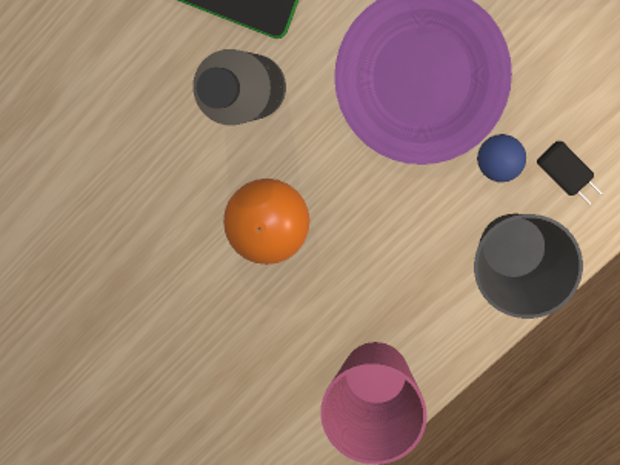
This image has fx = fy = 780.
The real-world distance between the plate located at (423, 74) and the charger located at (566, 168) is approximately 153 mm.
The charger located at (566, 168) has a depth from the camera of 691 mm.
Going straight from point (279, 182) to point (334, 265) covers 105 mm.
